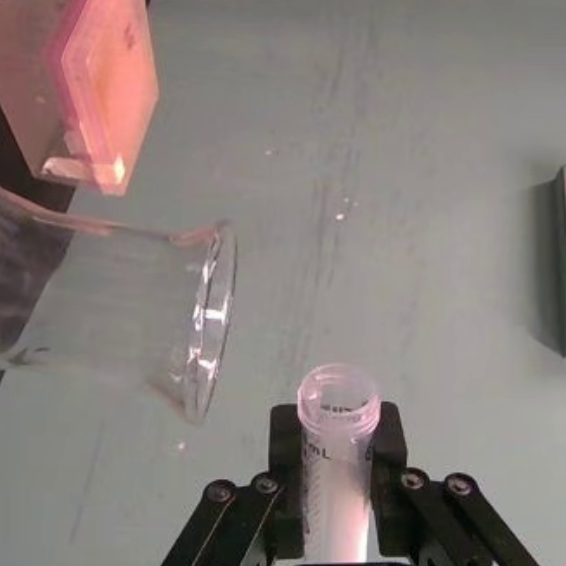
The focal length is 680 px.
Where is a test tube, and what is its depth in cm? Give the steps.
Pixel: (338, 397)
Edges: (303, 463), (371, 463)
Size in the image = 371 − 303 = 68 px
Physical size ≈ 1.5 cm
Depth = focal length × physical size / size in the image = 680 × 1.5 / 68 = 15.0 cm
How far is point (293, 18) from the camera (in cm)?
105.0
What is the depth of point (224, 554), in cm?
11.7
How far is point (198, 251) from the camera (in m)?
0.14
